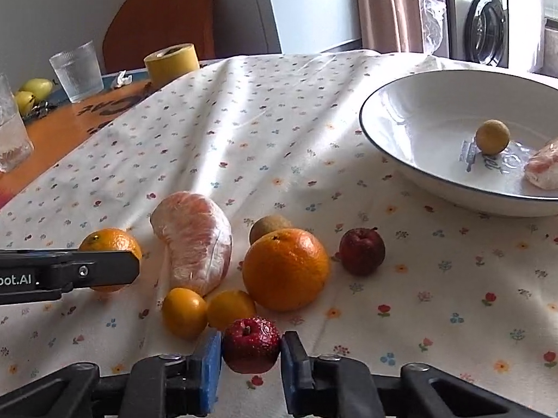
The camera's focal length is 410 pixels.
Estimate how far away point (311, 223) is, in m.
0.26
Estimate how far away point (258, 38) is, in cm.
101.0
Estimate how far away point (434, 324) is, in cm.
18.1
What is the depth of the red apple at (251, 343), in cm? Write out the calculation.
Real span ≈ 1.9 cm
Opposite edges: (251, 317), (251, 374)
Span in pixels = 374 - 317 = 57 px
Depth = focal length · real span / span in pixels = 410 · 1.9 / 57 = 13.7 cm
